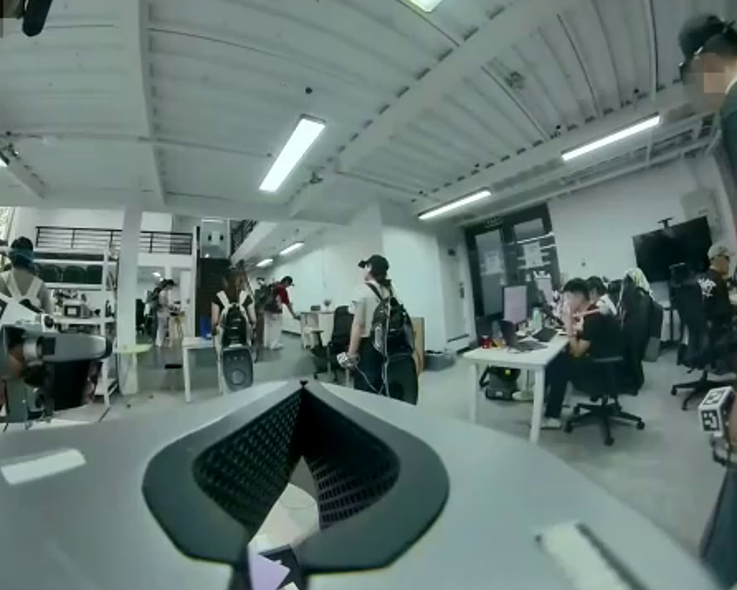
Is the distance from the camera to pixel <349, 113> greater than the distance to pixel <506, 185>? Write 1 for yes and 0 for no.

0

Which is at less depth: pixel <293, 157> or pixel <227, 167>?

Pixel <293, 157>

Give an estimate of the distance between pixel <506, 185> and pixel <276, 218>. Report lengths in m.

3.82 metres

Need to know if pixel <496, 354> is further from the camera than pixel <276, 218>. Write 1 for yes and 0 for no.

0

